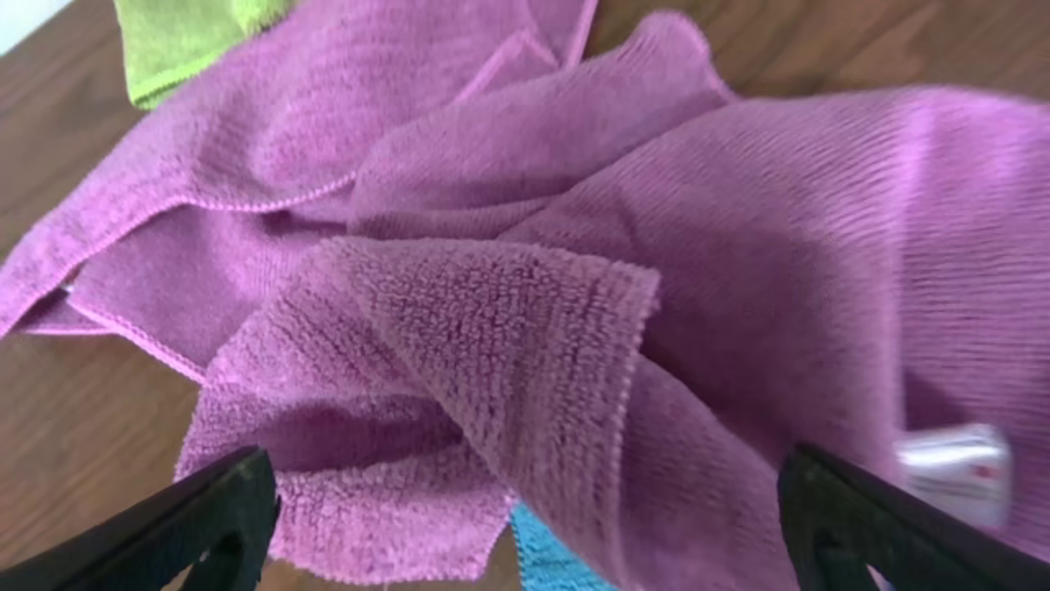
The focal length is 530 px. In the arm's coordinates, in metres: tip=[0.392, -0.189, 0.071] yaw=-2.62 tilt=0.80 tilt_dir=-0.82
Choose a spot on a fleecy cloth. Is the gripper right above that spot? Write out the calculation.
Fleecy cloth: at (181, 33)
Where the gripper would land: (538, 487)
Offset right in the image ~ -0.175 m
Offset up in the image ~ 0.197 m
Image right, in the arm's axes = (cos(yaw), sin(yaw)) = (cos(-2.62), sin(-2.62)) = (-0.867, -0.498)
Image up, in the arm's axes = (-sin(yaw), cos(yaw)) = (0.498, -0.867)
Move = offset right * image right + offset up * image up = -0.175 * (-0.867, -0.498) + 0.197 * (0.498, -0.867) = (0.250, -0.084) m
New position = tip + move = (0.392, -0.189) + (0.250, -0.084) = (0.642, -0.273) m
Distance to move = sqrt(0.250**2 + (-0.084)**2) = 0.264 m
Lined up (within 0.02 m)? 0.264 >= 0.02, so no
